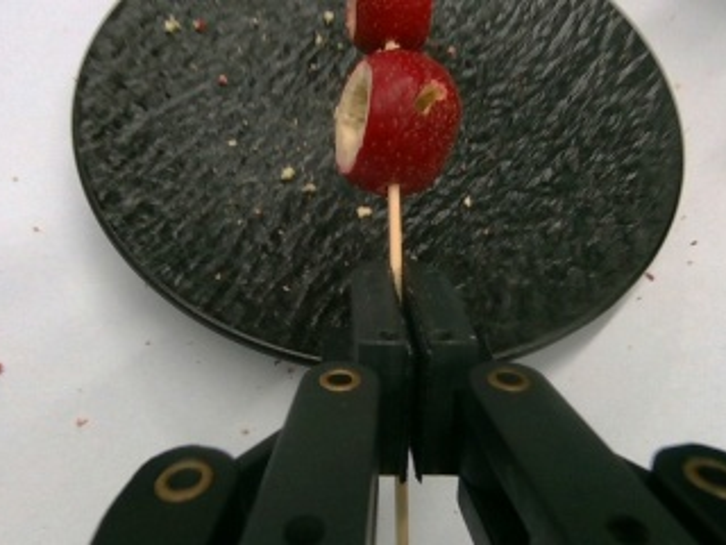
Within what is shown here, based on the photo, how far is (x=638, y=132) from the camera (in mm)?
176

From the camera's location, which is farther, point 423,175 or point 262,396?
point 262,396

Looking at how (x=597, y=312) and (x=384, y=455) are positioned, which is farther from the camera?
(x=597, y=312)

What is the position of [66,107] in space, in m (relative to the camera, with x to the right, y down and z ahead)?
(-0.115, -0.064, 0.184)

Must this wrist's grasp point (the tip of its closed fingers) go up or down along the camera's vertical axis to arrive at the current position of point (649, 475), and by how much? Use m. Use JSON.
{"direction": "down", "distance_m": 0.018}

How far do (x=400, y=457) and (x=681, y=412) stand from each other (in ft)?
0.383

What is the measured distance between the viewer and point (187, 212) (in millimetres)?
150

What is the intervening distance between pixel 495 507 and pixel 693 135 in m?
0.199

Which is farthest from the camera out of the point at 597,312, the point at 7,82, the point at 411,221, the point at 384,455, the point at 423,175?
the point at 7,82

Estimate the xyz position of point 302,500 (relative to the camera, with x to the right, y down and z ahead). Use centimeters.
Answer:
(-0.6, 2.4, 5.1)

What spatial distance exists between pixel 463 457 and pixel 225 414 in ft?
0.283

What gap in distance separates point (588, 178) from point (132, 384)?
0.532 feet

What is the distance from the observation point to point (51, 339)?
0.146m

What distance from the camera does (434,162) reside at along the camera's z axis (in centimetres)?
10.2

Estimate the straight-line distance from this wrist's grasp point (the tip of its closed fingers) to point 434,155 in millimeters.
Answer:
34

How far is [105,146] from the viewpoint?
152 millimetres

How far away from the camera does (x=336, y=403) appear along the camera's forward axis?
67 mm

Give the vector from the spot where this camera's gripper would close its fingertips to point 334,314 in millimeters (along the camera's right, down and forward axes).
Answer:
(-14, 5, 25)

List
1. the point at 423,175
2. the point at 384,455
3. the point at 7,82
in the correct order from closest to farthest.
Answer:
the point at 384,455 → the point at 423,175 → the point at 7,82

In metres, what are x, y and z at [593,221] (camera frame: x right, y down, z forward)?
(0.074, -0.016, 0.161)

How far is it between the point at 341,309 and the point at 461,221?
0.053 metres

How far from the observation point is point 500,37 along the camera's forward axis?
0.201 metres

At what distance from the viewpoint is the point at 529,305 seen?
144mm

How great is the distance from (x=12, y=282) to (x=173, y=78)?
88mm

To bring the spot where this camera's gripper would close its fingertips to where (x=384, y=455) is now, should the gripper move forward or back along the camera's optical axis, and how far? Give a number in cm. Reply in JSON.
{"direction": "back", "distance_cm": 3.3}

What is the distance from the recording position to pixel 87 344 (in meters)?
0.146

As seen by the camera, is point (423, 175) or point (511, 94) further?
point (511, 94)
